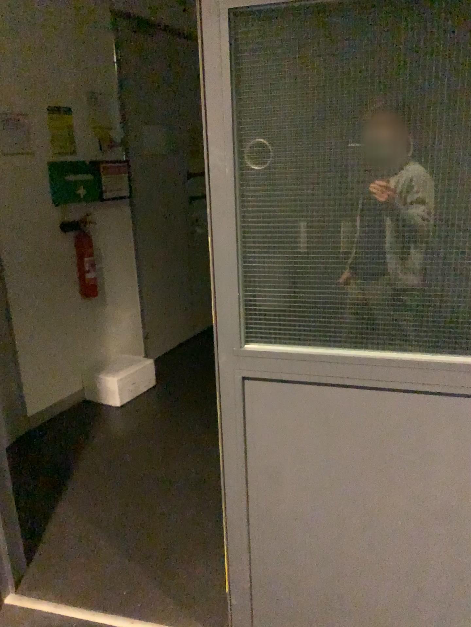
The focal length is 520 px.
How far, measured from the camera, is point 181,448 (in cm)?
288

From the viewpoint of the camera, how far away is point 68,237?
10.7 ft

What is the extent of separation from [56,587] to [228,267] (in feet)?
4.79

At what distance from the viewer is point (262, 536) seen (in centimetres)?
154

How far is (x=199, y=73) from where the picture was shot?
3.99 feet

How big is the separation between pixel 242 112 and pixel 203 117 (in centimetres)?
9

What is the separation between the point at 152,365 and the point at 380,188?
308cm

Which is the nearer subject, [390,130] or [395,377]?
[390,130]

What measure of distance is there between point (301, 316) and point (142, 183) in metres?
2.88

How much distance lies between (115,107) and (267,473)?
9.53ft

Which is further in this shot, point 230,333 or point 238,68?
point 230,333

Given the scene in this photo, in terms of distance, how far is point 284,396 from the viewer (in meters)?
1.39

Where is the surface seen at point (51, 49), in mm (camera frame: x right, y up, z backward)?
(-1056, 1490, -3027)

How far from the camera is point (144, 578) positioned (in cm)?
199

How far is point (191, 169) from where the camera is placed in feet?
14.8

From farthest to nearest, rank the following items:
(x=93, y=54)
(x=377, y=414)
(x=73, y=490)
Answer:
(x=93, y=54) > (x=73, y=490) > (x=377, y=414)

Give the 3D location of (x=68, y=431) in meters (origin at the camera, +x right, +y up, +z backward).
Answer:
(-0.98, -0.74, -3.10)

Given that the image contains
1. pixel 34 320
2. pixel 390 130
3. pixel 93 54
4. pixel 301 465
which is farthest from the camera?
pixel 93 54

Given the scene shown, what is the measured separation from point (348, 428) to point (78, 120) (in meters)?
2.71

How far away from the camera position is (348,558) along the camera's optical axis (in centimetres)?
148

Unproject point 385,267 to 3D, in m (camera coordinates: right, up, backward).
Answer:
(0.36, 0.09, -1.25)

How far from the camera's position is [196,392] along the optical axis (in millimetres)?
3586

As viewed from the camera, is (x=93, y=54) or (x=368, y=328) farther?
(x=93, y=54)
